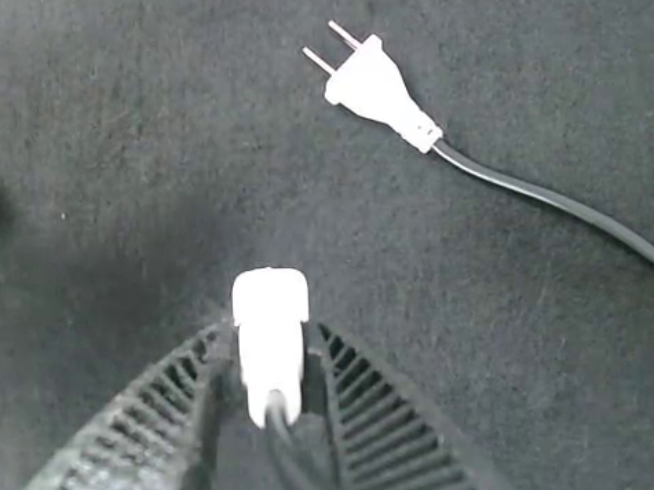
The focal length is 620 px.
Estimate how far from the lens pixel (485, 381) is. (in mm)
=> 191 mm
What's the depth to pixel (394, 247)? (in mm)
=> 203 mm
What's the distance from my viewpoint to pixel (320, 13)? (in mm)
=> 221 mm
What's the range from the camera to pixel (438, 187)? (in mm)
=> 203 mm
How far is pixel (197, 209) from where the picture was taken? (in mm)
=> 219 mm
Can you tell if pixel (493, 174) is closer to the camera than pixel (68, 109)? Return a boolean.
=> true
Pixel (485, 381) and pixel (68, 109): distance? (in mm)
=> 180 mm
